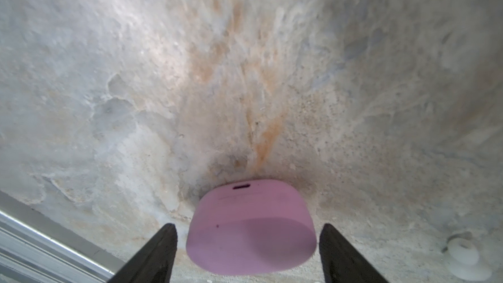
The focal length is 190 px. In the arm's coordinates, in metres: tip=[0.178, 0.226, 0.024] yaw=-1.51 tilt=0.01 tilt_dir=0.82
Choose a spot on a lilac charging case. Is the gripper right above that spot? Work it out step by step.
Lilac charging case: pixel (247, 202)
Going straight down, the gripper lands at: (246, 232)
Gap right in the picture ≈ 0.000 m
Gap up in the picture ≈ 0.022 m
Picture right, in the arm's axes = (cos(yaw), sin(yaw)) = (cos(-1.51), sin(-1.51)) = (0.061, -0.998)
Picture up, in the arm's axes = (-sin(yaw), cos(yaw)) = (0.998, 0.061)
Move = gap right × picture right + gap up × picture up = 0.000 × (0.061, -0.998) + 0.022 × (0.998, 0.061) = (0.022, 0.001) m
New position = tip + move = (0.178, 0.226) + (0.022, 0.001) = (0.200, 0.227) m
Distance to move = √(0.022² + 0.001²) = 0.022 m
Lined up (within 0.02 m)? 0.022 ≥ 0.02, so no
